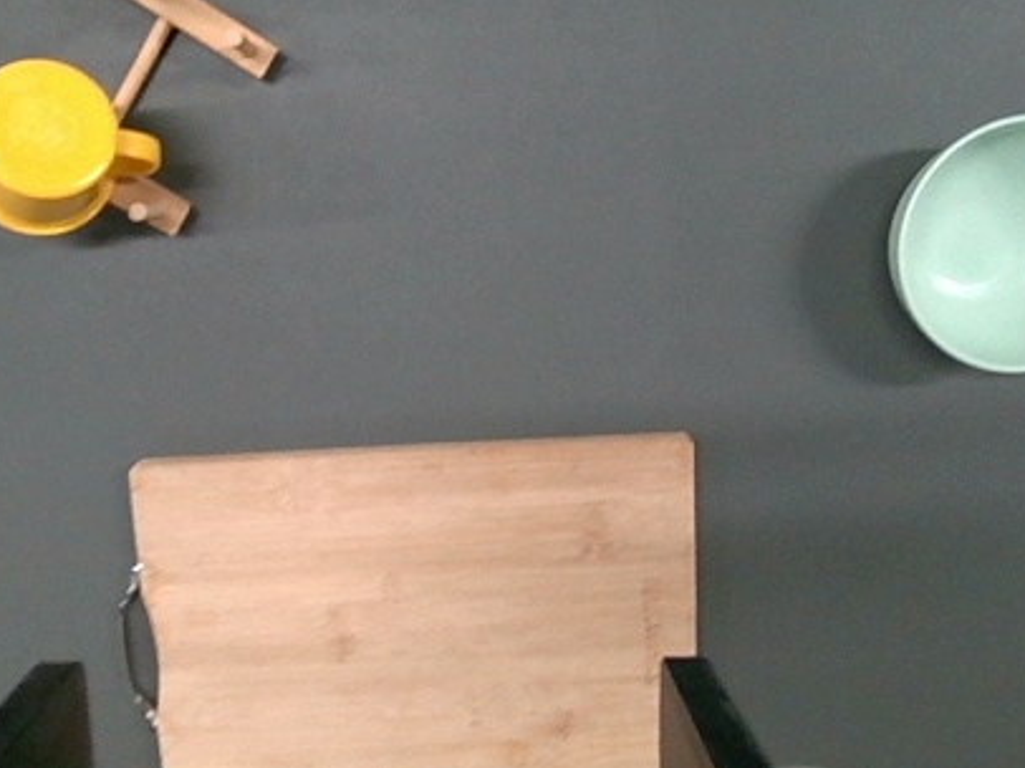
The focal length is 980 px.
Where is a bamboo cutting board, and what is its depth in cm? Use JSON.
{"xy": [407, 632], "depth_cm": 58.9}
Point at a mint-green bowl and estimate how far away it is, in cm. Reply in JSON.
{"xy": [1023, 233], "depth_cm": 55.0}
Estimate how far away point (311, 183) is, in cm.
56.1
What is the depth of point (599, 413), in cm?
58.0
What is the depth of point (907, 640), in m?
0.601
